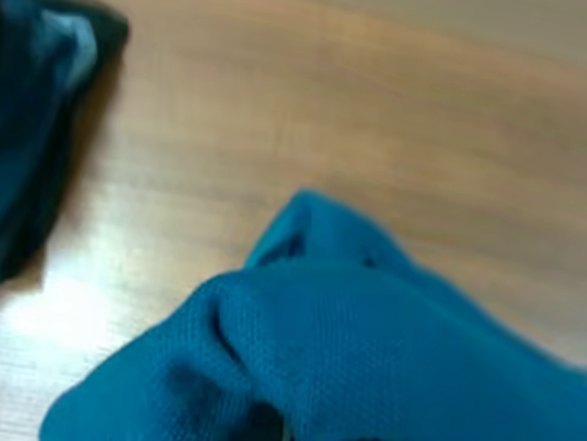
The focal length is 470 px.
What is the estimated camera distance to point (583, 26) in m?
0.44

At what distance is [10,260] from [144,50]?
22.8 centimetres

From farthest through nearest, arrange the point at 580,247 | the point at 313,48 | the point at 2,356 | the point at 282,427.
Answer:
1. the point at 313,48
2. the point at 580,247
3. the point at 2,356
4. the point at 282,427

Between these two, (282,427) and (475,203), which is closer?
(282,427)

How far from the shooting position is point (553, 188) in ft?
1.43

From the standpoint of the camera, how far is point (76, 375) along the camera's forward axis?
0.35m

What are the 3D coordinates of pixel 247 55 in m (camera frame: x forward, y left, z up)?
(0.463, 0.045, 0.162)

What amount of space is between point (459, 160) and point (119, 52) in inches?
13.43

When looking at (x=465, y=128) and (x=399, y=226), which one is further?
(x=465, y=128)

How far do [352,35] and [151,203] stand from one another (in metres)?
0.26

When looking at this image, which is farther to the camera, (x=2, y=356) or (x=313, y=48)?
(x=313, y=48)

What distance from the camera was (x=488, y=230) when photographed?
41.8 centimetres

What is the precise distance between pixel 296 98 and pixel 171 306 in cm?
22.4

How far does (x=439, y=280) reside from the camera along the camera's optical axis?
38.5 cm

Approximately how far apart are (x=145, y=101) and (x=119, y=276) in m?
0.17

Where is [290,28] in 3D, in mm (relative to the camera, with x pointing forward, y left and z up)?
(478, 2, 195)

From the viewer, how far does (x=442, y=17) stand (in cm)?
47.0

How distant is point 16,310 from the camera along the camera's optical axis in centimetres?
36.8

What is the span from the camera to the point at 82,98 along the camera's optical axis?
43.0cm

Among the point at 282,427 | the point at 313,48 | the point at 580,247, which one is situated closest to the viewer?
the point at 282,427

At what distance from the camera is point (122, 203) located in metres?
0.40

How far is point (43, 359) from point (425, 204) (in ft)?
1.11

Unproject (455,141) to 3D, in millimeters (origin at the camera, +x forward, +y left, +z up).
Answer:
(447, -157, 76)
